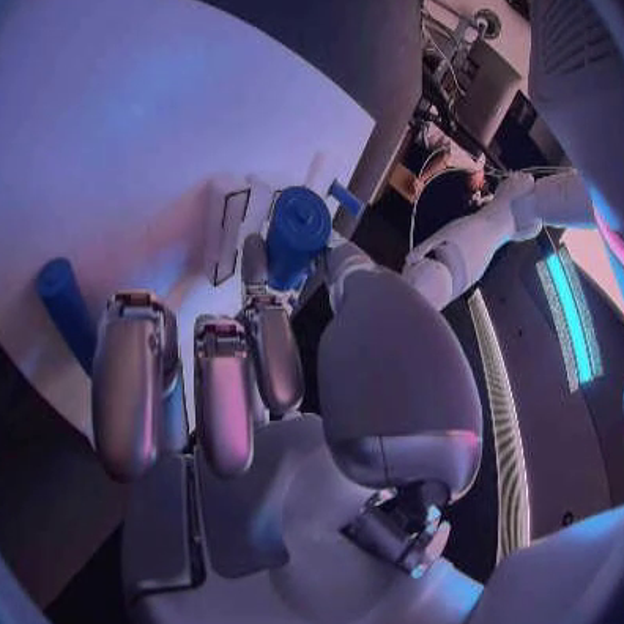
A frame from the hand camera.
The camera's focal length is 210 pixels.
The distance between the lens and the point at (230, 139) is 8.8 centimeters.
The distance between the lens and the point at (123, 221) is 6.1 centimeters.
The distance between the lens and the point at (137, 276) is 8.1 centimeters.
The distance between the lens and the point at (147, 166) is 5.9 centimeters.
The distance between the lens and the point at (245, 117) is 8.6 centimeters.
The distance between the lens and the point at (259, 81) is 7.8 centimeters.
